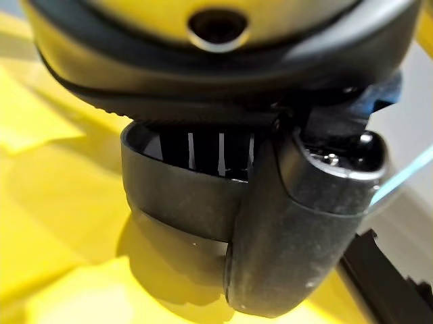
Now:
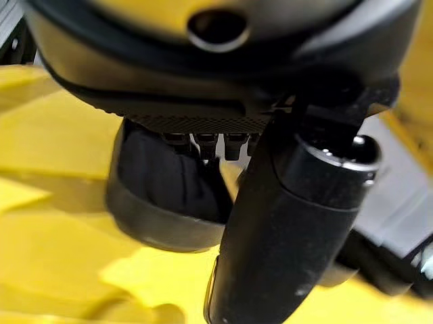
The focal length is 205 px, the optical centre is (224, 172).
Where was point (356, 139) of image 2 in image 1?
on the gripper
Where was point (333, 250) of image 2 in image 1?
on the gripper
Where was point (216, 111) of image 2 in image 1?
on the gripper
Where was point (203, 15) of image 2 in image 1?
on the gripper
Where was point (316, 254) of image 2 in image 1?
on the gripper
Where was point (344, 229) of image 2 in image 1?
on the gripper
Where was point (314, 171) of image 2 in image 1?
on the gripper
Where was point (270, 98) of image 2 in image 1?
on the gripper
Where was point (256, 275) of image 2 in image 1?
on the gripper
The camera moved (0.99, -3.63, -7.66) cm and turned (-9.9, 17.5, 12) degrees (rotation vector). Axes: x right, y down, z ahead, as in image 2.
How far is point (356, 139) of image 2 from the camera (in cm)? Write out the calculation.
In image 1: it moves with the camera, so can't triangulate
Depth ≈ 6.1 cm
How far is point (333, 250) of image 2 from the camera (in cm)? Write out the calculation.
In image 1: it moves with the camera, so can't triangulate
Depth ≈ 6.6 cm
